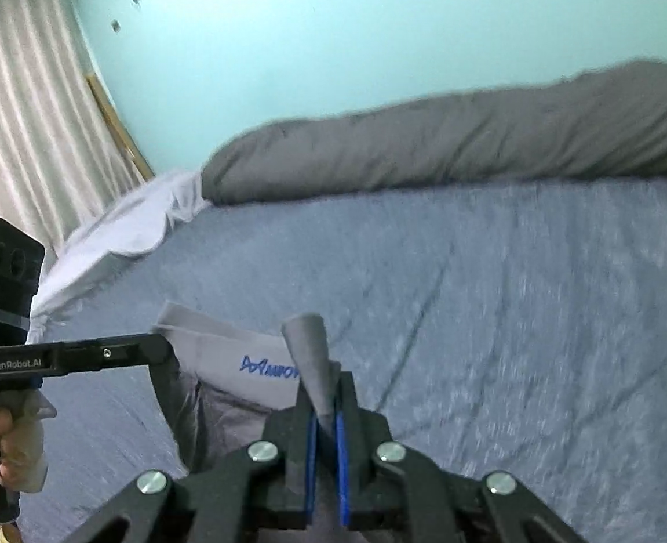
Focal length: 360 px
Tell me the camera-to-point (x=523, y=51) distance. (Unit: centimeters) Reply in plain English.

Its depth is about 73.9 centimeters.

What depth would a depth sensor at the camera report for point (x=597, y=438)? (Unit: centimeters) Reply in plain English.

Close to 23.2 centimeters.

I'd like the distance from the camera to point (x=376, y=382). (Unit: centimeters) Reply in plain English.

It's roughly 39.9 centimeters from the lens.

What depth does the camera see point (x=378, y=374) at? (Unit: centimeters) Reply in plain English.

About 40.8 centimeters.

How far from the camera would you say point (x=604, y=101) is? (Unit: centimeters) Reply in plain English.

51.0 centimeters.

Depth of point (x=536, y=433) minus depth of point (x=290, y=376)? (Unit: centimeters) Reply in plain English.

Around 12.0 centimeters deeper.

